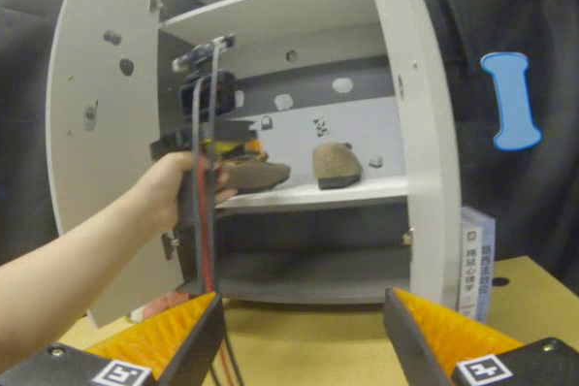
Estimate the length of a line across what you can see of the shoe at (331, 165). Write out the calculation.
Real span: about 8.9 cm
Edge pixels: (314, 167), (360, 163)
Apparent span = sqrt((360 - 314)^2 + (167 - 163)^2) = 46 px
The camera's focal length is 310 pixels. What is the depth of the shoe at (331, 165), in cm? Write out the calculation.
Depth = focal length * real span / apparent span = 310 * 8.9 / 46 = 60.0 cm
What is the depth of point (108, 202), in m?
0.432
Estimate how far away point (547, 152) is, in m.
0.707
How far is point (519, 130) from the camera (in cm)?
72.6
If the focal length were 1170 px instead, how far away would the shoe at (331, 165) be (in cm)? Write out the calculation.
Depth = focal length * real span / apparent span = 1170 * 8.9 / 46 = 226.4 cm
